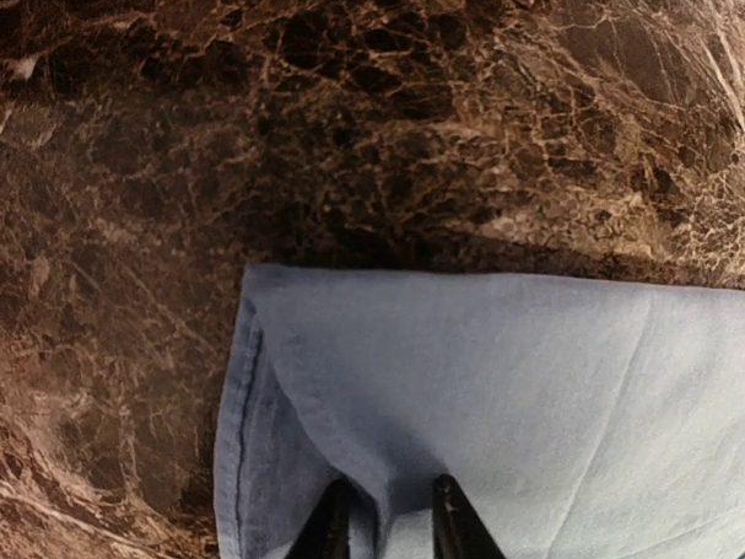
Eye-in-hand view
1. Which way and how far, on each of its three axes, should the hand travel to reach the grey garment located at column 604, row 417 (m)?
0.05 meters right, then 0.02 meters up, then 0.00 meters forward.
